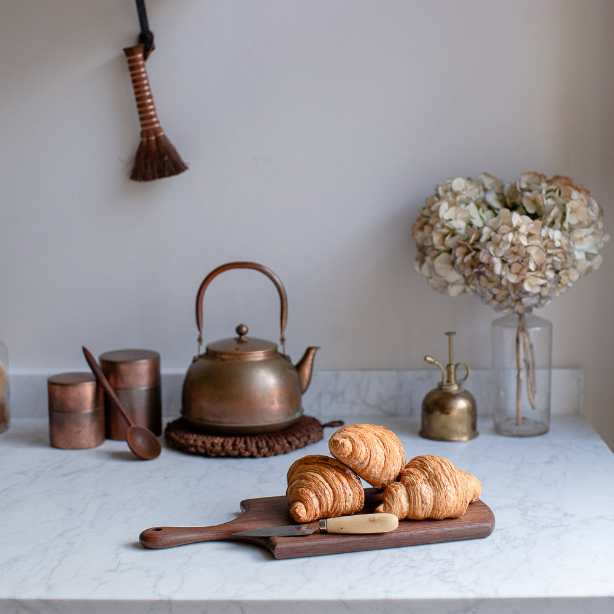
* **depth separation the croissant at pixel <430, 490> to the copper tea kettle at pixel <245, 376>:** 0.25 meters
* **distance between the wooden spoon at pixel <134, 431> and pixel <145, 423>:** 0.06 meters
* **lens-to-woven rattan trivet distance:** 1.49 meters
* **the knife depth from viewpoint:** 1.22 meters
* **pixel <420, 369> z distance from camera:** 1.68 meters
* **true distance the croissant at pixel <430, 490> to the glass vase at pixel <521, 374>:** 0.38 meters
